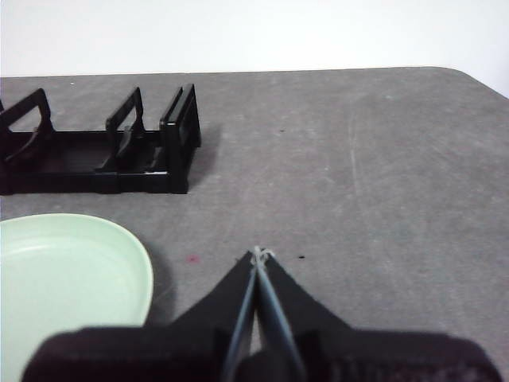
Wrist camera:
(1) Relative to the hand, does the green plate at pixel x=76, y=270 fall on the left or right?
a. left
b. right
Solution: a
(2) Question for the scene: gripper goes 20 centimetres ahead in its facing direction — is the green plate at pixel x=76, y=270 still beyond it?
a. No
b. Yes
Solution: a
